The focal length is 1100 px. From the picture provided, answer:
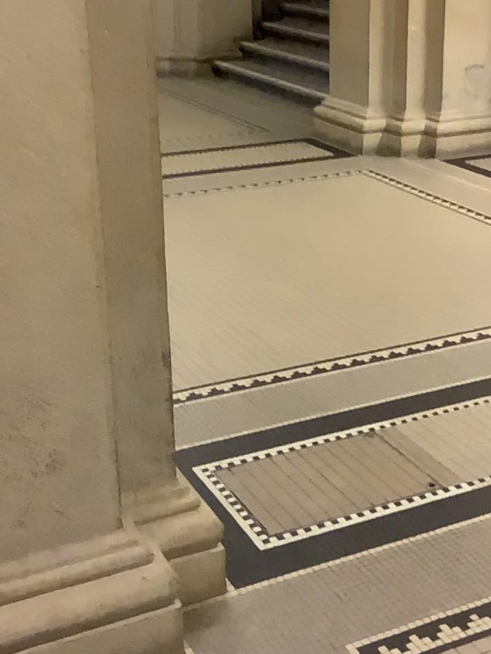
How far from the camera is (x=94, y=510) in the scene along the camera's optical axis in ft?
7.83

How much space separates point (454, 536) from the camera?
2.87 metres

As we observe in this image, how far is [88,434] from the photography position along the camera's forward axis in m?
2.33

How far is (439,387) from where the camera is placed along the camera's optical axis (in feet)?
12.2

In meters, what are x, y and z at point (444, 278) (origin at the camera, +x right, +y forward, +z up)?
(0.87, 4.72, 0.21)

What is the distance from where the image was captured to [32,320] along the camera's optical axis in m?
2.19

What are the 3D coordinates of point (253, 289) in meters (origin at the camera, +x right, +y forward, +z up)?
(0.04, 4.65, 0.16)

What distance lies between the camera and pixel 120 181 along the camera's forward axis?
7.50 feet

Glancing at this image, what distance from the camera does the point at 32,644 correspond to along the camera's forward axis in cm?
232

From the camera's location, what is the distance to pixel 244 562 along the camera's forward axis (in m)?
2.77

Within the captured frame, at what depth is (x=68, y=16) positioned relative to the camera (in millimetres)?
2090

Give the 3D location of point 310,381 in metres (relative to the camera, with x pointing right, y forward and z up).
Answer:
(0.22, 3.77, -0.19)
